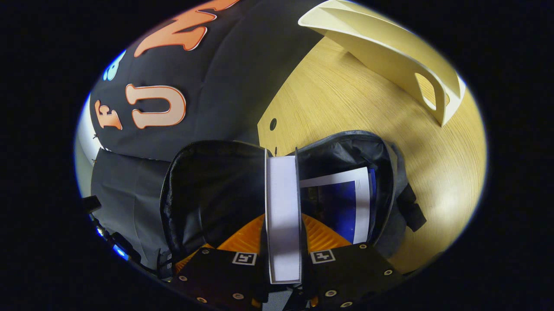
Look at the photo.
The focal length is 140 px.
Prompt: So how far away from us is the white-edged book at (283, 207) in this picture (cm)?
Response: Estimated at 12.4 centimetres.

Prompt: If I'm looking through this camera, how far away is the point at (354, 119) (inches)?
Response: Close to 9.4 inches.

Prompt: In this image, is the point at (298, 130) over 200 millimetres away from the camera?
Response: Yes

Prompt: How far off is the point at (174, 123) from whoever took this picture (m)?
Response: Depth: 0.519 metres.

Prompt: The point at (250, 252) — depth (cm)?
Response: The point at (250, 252) sits about 7.2 centimetres away.

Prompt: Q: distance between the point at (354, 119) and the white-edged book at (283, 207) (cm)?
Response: Looks like 23.4 centimetres.

